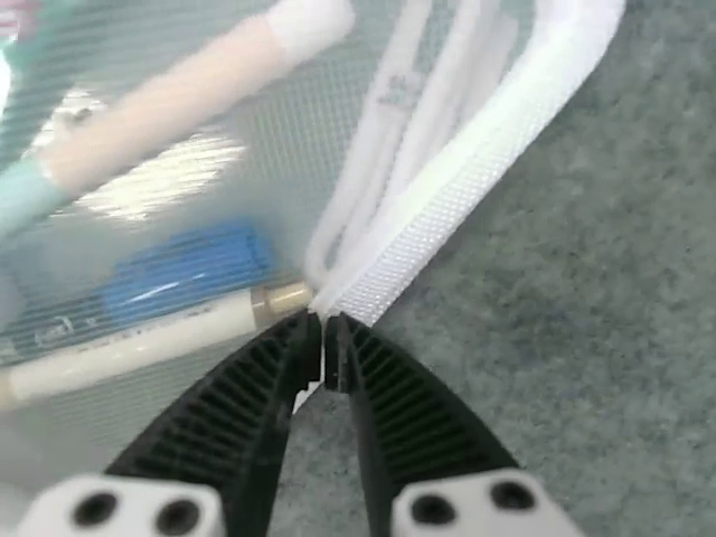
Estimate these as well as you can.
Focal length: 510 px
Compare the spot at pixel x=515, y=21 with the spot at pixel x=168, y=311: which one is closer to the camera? In the depth comparison of the spot at pixel x=515, y=21 and the spot at pixel x=168, y=311, the closer one is the spot at pixel x=515, y=21.
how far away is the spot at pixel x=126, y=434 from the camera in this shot The estimated depth of the spot at pixel x=126, y=434 from the camera is 142 millimeters.
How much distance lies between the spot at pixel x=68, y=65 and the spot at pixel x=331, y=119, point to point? The Euclidean distance from the spot at pixel x=68, y=65 to the spot at pixel x=331, y=119 measures 58 millimeters.
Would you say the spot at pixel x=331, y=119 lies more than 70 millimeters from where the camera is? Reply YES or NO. YES.
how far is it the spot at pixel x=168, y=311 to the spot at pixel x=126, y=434 As the crow flies, the spot at pixel x=168, y=311 to the spot at pixel x=126, y=434 is 41 millimeters.
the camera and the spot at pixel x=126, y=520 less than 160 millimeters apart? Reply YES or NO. YES.
